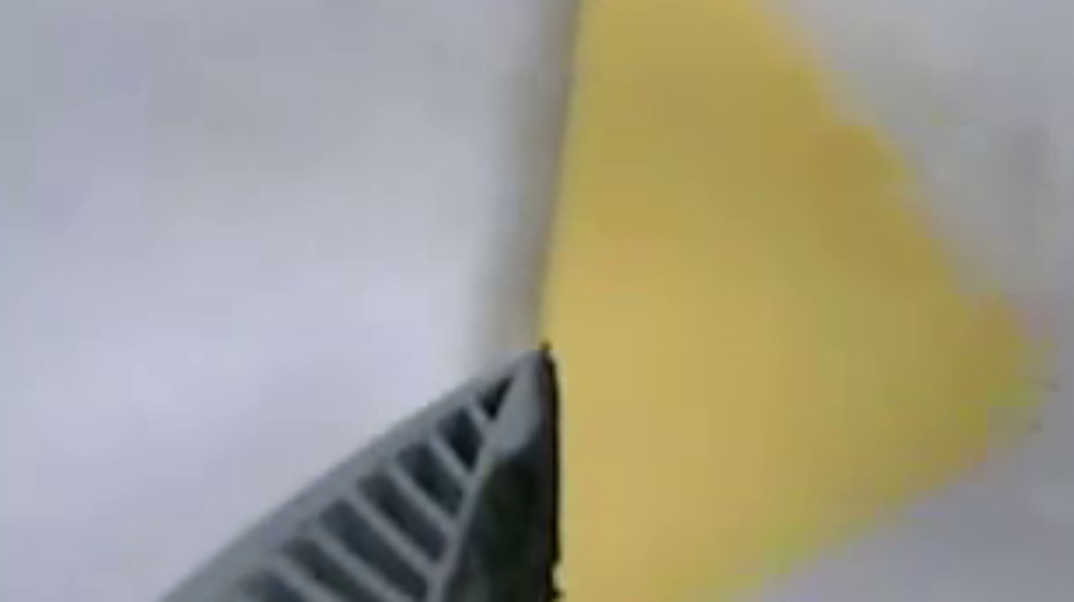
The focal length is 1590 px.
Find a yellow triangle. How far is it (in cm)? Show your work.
Location: (785, 362)
Endpoints: (545, 266), (1005, 306)
Span in the image = sqrt((1005 - 545)**2 + (306 - 266)**2) = 462 px
Physical span ~ 4.3 cm
Distance from the camera = focal length * physical span / span in the image = 1590 * 4.3 / 462 = 14.8 cm
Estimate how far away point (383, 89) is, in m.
0.140
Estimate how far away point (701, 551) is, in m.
0.160
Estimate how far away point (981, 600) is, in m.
0.162
